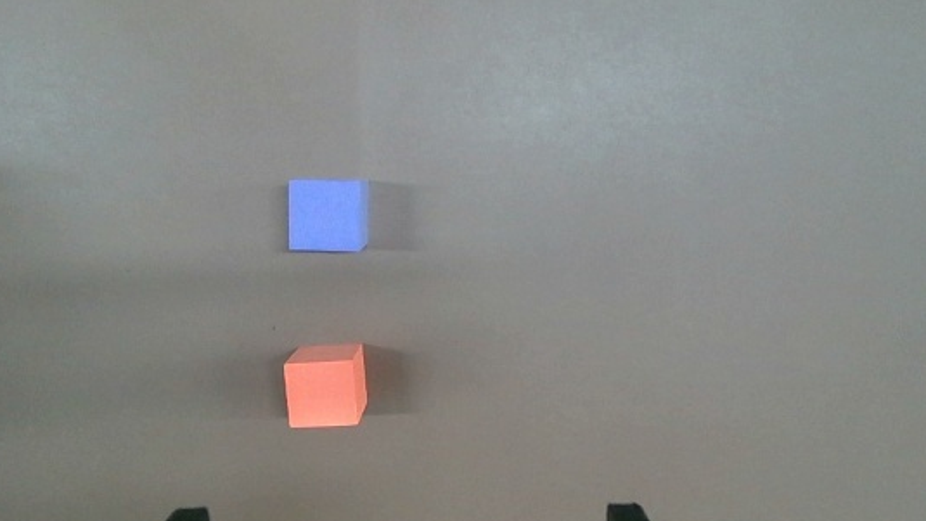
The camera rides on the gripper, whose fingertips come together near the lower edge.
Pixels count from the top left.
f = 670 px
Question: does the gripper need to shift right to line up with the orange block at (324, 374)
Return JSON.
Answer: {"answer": false}

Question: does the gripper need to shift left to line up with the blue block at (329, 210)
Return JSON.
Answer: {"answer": true}

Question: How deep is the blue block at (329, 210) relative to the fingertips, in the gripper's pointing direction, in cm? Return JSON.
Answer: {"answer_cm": 41}

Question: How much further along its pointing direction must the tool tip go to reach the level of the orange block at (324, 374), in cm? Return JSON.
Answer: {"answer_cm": 43}

